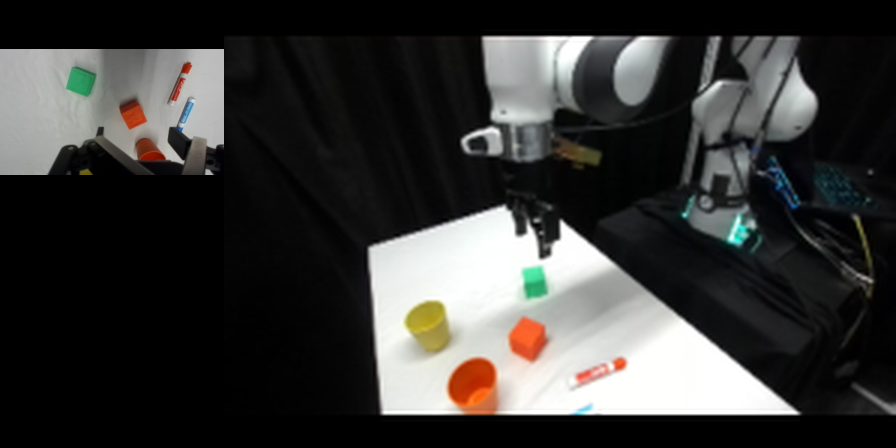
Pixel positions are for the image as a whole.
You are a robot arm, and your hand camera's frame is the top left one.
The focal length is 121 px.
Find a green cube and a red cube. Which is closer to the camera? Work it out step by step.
Green cube: at (81, 81), depth ≈ 29.7 cm
Red cube: at (132, 113), depth ≈ 33.4 cm
Compare the depths: 29.7 < 33.4
Answer: green cube
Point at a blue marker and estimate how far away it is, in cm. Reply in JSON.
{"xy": [186, 113], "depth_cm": 37.8}
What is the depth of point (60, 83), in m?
0.345
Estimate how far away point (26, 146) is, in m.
0.415
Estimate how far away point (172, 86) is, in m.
0.361
